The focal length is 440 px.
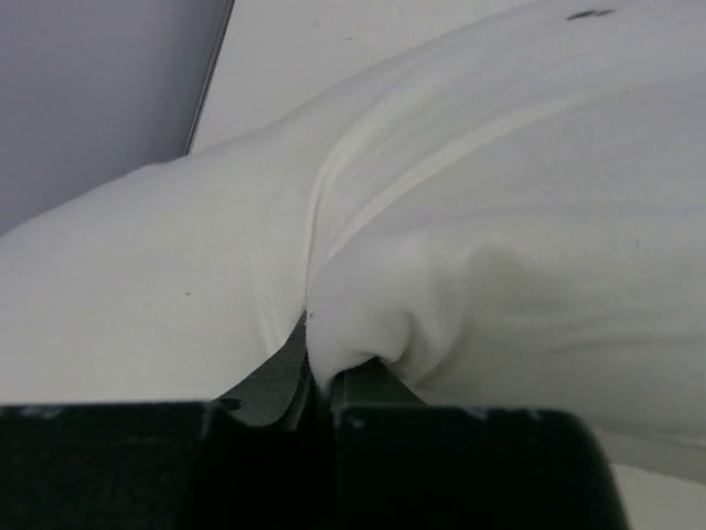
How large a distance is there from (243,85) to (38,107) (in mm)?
190

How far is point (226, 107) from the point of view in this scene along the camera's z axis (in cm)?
45.7

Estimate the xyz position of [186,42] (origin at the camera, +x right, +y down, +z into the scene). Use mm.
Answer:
(-177, -244, 466)

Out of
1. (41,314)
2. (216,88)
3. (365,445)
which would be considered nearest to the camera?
(365,445)

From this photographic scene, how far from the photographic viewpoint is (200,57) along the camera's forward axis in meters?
0.489

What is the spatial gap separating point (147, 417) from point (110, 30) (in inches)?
18.04

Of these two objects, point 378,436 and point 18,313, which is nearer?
point 378,436

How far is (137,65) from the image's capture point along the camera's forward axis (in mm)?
415

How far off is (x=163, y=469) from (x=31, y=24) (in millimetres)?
417

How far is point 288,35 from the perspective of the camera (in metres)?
0.453

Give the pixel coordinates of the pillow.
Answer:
[441,221]

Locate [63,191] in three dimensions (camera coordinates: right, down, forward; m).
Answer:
(-0.249, -0.066, 0.372)

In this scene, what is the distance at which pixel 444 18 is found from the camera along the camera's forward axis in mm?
403

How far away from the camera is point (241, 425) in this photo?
0.134 feet

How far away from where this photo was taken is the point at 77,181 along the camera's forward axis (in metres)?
0.383

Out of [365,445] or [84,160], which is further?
[84,160]

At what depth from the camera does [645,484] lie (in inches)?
11.40

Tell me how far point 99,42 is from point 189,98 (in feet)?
0.388
